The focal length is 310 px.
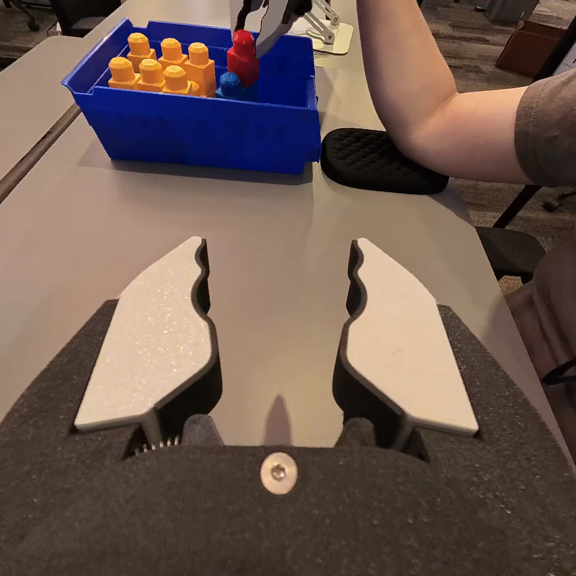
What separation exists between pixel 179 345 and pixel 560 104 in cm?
41.7

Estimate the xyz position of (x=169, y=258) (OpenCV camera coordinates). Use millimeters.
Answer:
(-43, -12, 108)

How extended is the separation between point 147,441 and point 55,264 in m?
0.32

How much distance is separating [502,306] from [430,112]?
0.834 ft

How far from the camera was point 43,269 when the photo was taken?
30.3 cm

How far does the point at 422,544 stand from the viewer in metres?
0.05

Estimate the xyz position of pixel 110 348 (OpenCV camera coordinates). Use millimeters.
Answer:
(-43, 14, 76)

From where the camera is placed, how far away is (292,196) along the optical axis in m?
0.40

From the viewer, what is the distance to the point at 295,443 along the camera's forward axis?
253 millimetres

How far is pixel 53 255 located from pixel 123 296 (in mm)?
299

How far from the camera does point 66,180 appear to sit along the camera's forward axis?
0.37 meters

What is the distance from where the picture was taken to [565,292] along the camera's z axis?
33.2 centimetres

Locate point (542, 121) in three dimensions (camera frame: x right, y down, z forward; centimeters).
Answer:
(26.2, -17.4, 30.5)

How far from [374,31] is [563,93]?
0.724 feet

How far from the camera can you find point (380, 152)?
432 millimetres

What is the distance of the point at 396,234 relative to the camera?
0.38 meters

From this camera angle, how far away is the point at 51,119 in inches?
16.83

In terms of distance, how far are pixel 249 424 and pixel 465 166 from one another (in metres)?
0.39
